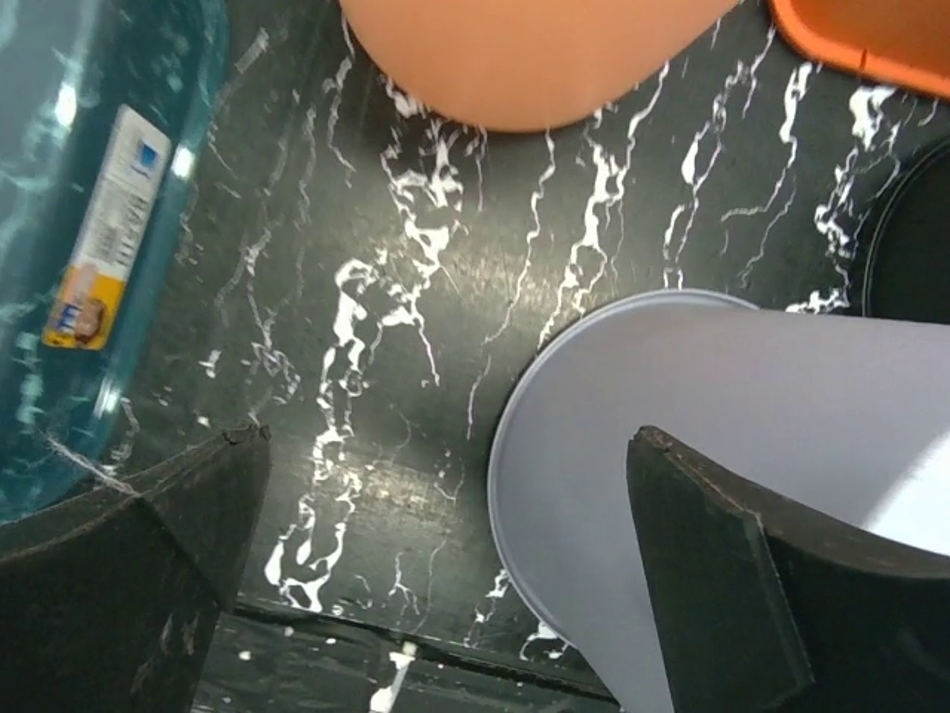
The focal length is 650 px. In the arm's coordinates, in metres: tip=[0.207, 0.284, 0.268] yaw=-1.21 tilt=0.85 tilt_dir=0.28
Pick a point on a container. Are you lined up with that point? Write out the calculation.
Container: at (28, 110)
Where the gripper would land if it went straight down: (424, 382)
Offset right in the picture ≈ -0.223 m
Offset up in the picture ≈ 0.157 m
Picture right, in the arm's axes = (cos(yaw), sin(yaw)) = (cos(-1.21), sin(-1.21)) = (0.353, -0.936)
Picture up, in the arm's axes = (-sin(yaw), cos(yaw)) = (0.936, 0.353)
Move = offset right × picture right + offset up × picture up = -0.223 × (0.353, -0.936) + 0.157 × (0.936, 0.353) = (0.068, 0.264) m
New position = tip + move = (0.207, 0.284) + (0.068, 0.264) = (0.275, 0.548) m
Length of the move = √(0.068² + 0.264²) = 0.273 m
Lined up (within 0.02 m)? 0.273 ≥ 0.02, so no
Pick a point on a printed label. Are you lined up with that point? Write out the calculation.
Printed label: at (137, 155)
Where the gripper would land if it went straight down: (424, 382)
Offset right in the picture ≈ -0.150 m
Offset up in the picture ≈ 0.123 m
Picture right, in the arm's axes = (cos(yaw), sin(yaw)) = (cos(-1.21), sin(-1.21)) = (0.353, -0.936)
Picture up, in the arm's axes = (-sin(yaw), cos(yaw)) = (0.936, 0.353)
Move = offset right × picture right + offset up × picture up = -0.150 × (0.353, -0.936) + 0.123 × (0.936, 0.353) = (0.062, 0.184) m
New position = tip + move = (0.207, 0.284) + (0.062, 0.184) = (0.269, 0.468) m
Length of the move = √(0.062² + 0.184²) = 0.194 m
Lined up (within 0.02 m)? 0.194 ≥ 0.02, so no
